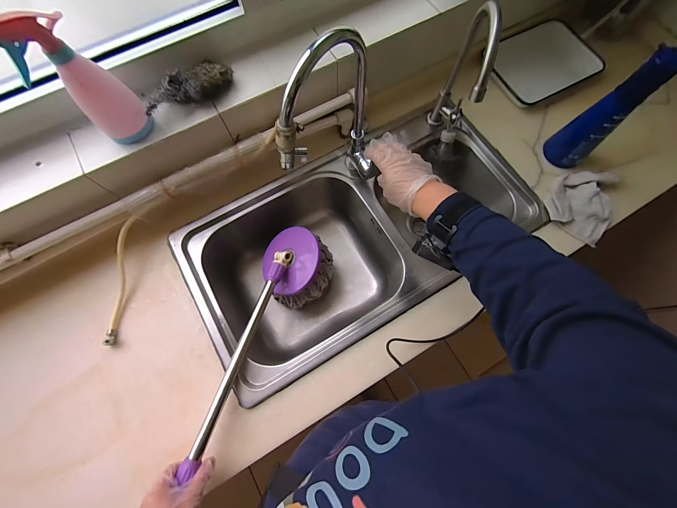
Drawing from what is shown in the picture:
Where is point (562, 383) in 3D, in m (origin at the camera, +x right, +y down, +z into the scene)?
(0.178, 0.103, 0.227)

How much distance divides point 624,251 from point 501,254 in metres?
1.145

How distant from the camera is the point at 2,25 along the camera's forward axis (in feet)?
1.062

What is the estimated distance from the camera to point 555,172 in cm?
66.6

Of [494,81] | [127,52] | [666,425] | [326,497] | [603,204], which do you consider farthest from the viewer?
[494,81]

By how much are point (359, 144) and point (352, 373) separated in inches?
18.37

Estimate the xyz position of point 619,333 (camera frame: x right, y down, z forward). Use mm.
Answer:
(225, 63, 229)

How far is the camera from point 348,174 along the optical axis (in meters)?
0.704

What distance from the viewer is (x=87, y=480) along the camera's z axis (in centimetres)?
51.1

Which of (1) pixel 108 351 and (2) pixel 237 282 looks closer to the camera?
(1) pixel 108 351

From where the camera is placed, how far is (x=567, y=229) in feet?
2.084

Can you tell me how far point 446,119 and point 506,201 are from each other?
24.3cm

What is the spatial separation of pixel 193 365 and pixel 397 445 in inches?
18.21

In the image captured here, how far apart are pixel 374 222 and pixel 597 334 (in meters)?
0.474

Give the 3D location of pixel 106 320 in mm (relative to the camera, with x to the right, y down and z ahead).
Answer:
(-462, 132, 570)

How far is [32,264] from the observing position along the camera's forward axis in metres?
0.555

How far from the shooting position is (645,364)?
20.5cm

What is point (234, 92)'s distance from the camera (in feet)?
1.775

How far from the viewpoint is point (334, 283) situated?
0.812 meters

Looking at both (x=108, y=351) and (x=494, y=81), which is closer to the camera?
(x=108, y=351)

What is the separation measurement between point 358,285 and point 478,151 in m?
0.451

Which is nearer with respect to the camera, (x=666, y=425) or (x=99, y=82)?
(x=666, y=425)

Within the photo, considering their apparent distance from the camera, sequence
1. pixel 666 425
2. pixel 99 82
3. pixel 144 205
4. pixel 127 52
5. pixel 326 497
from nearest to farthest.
pixel 666 425 → pixel 326 497 → pixel 99 82 → pixel 127 52 → pixel 144 205
